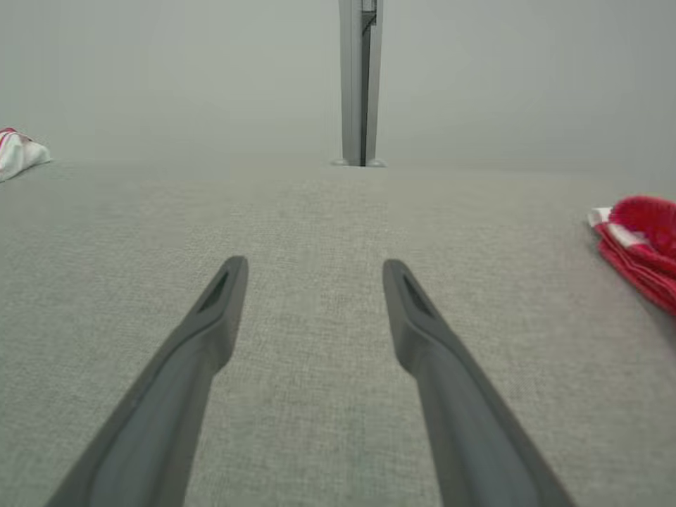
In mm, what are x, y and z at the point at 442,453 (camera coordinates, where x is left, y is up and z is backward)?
(-20, -38, -66)

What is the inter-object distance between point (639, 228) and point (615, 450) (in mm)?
144

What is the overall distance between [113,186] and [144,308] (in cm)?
22.1

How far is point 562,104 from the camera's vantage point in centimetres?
54.7

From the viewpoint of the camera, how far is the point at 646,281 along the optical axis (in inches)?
8.08

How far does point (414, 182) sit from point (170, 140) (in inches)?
23.33

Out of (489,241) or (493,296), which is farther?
(489,241)

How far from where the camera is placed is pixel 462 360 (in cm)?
7.4

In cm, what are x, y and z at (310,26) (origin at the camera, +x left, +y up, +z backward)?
(4.4, 36.5, -53.9)

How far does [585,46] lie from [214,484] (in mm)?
671

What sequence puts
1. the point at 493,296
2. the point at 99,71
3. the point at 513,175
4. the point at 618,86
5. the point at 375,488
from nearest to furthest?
the point at 375,488
the point at 493,296
the point at 513,175
the point at 618,86
the point at 99,71

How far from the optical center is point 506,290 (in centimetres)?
21.4

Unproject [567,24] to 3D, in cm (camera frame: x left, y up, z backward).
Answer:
(-32.5, 32.4, -48.3)

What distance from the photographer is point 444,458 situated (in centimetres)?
6.6

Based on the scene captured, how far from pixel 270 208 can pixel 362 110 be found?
0.403 metres

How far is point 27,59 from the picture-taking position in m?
0.644

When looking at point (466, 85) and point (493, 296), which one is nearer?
point (493, 296)

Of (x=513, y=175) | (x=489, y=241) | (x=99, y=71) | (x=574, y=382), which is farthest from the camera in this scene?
(x=99, y=71)

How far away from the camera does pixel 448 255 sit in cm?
24.0

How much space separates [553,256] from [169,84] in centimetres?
69.5

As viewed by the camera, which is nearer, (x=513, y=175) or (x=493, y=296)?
(x=493, y=296)

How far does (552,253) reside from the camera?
0.793ft

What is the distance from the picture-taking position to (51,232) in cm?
27.6
